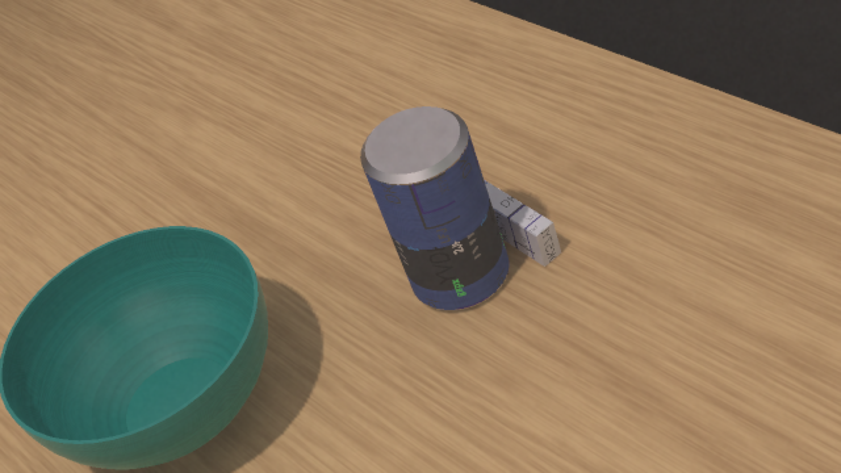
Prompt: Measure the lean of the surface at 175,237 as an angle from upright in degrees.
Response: ~3 deg.

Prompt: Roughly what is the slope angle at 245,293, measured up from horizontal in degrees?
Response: ~65 deg.

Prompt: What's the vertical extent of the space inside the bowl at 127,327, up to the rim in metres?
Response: ~0.08 metres.

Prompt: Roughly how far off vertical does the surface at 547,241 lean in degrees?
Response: ~0 deg.

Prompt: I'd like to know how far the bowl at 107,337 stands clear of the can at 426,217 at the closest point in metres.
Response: ~0.08 metres.

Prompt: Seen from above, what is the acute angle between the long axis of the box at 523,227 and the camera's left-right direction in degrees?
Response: ~50 deg.

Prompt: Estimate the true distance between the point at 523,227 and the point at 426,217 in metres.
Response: ~0.08 metres.

